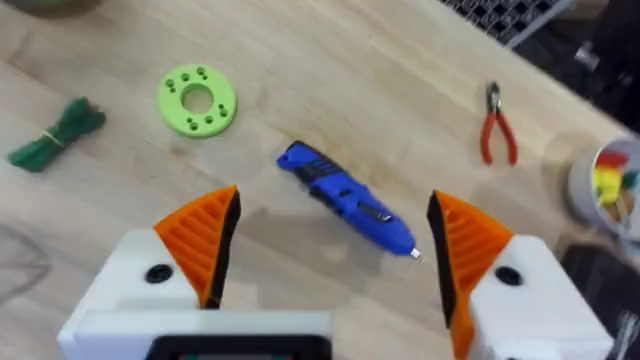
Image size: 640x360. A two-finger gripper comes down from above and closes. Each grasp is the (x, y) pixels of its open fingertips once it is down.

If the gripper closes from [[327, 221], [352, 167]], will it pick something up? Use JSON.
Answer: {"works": true}

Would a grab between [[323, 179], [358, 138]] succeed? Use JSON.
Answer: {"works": false, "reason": "finger_hits_object"}

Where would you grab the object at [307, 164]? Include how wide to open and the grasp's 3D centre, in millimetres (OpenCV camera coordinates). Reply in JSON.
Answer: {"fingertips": [[331, 221], [363, 178]], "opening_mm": 72, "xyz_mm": [30, 32, 470]}

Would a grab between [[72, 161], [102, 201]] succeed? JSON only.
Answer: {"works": false, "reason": "misses"}

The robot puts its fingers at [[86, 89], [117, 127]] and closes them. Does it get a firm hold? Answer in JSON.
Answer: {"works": false, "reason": "slips"}

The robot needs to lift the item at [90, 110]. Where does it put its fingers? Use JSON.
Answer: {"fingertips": [[48, 124], [76, 151]]}

